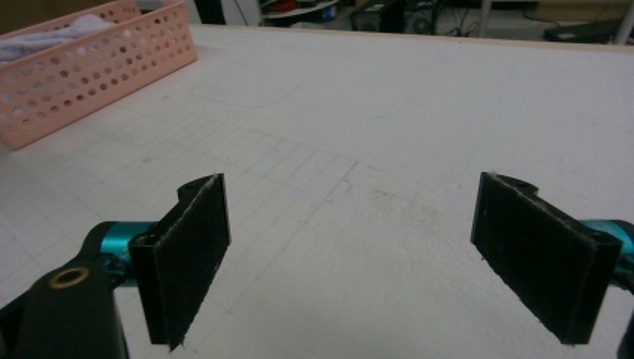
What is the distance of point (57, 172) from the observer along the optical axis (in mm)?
316

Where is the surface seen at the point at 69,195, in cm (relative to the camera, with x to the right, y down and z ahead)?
(-21.8, 1.4, 28.4)

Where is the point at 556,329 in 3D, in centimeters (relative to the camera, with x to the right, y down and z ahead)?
(5.1, 3.2, 6.9)

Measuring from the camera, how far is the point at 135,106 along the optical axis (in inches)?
16.01

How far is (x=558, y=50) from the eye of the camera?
35.0 centimetres

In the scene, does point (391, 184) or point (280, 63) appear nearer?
point (391, 184)

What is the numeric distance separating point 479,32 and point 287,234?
2.157 metres

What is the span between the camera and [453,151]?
24.8cm

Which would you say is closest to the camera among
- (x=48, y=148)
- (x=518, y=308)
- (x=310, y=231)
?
(x=518, y=308)

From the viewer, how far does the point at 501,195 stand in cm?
8.6

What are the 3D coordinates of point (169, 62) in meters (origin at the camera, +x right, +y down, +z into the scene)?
(-0.214, -0.170, 0.471)

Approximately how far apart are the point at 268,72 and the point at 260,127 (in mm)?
138

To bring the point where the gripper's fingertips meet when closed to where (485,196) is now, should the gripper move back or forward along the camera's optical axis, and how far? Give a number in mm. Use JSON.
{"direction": "back", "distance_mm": 19}

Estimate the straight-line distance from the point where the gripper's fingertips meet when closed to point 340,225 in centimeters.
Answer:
10.2

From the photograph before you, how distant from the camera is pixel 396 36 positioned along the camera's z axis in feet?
1.487

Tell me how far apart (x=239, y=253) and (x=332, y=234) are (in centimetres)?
6.0

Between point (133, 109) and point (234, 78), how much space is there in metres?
0.130

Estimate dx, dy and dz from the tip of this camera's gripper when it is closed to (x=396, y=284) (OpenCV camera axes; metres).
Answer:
(0.034, 0.050, 0.061)

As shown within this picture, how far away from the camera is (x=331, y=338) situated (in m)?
0.158

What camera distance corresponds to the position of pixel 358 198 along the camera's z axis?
0.745 ft

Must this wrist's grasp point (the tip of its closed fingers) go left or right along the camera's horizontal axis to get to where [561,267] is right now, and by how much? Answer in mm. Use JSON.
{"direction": "right", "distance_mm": 42}

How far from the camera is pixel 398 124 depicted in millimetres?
287

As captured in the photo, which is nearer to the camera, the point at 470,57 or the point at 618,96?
the point at 618,96

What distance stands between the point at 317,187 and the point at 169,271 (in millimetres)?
177

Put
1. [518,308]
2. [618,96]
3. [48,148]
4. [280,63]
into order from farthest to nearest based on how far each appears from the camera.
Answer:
[280,63], [48,148], [618,96], [518,308]

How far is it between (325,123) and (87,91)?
0.313m

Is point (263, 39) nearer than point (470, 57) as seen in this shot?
No
